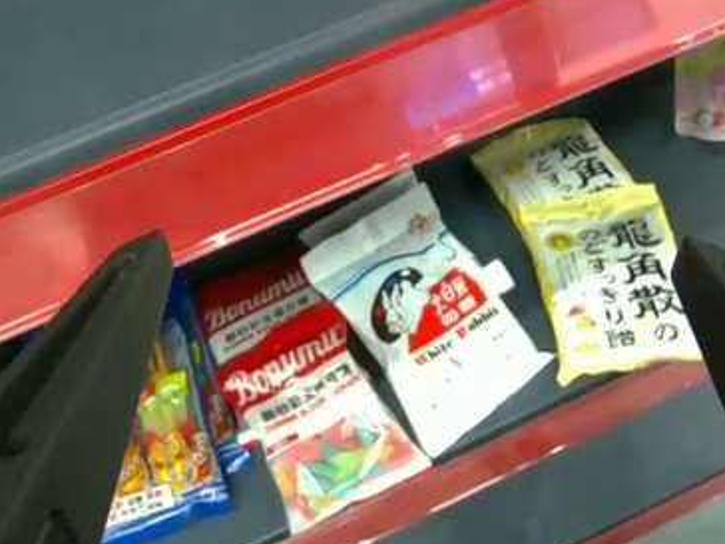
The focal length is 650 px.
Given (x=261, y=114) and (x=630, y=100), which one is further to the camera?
(x=630, y=100)

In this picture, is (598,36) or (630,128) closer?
(598,36)

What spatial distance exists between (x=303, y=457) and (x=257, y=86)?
15.94 inches

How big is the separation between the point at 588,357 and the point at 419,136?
0.394m

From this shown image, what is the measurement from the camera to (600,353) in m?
0.555

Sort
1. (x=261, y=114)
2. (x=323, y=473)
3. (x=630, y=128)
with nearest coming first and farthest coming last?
(x=261, y=114)
(x=323, y=473)
(x=630, y=128)

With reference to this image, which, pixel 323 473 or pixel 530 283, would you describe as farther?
pixel 530 283

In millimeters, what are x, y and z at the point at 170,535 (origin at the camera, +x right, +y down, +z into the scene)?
(-160, 221, 551)

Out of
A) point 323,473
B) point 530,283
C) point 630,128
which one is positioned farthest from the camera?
point 630,128

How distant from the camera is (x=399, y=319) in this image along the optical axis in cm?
58.3

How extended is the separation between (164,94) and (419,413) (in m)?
0.407

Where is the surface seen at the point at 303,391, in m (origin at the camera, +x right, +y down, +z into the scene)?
(-0.049, 0.104, 0.565)

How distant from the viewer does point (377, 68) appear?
21.0 centimetres

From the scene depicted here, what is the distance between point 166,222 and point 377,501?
0.399m

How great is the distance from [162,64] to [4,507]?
0.178 m

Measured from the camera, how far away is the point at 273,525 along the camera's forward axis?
21.40 inches

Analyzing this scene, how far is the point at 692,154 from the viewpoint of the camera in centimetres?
68.3

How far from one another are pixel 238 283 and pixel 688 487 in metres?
0.655

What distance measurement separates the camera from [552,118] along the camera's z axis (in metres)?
0.721

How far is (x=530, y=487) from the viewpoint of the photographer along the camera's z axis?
89.2 centimetres

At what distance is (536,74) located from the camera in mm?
226

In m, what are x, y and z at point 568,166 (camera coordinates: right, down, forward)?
(0.212, -0.107, 0.674)

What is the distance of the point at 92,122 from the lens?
0.687 ft
